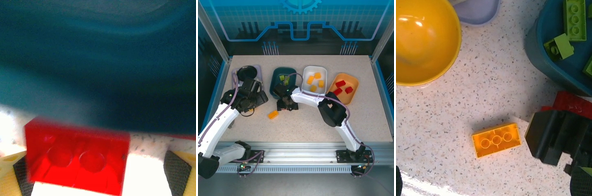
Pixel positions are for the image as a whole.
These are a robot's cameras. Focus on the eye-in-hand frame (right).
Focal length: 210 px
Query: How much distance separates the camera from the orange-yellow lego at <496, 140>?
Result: 27.9 centimetres
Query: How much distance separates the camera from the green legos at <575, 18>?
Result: 30.9 centimetres
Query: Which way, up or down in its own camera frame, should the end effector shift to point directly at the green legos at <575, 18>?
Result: up
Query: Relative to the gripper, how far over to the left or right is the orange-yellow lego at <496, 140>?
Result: 1.3 centimetres right
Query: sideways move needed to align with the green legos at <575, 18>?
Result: 13.2 centimetres right
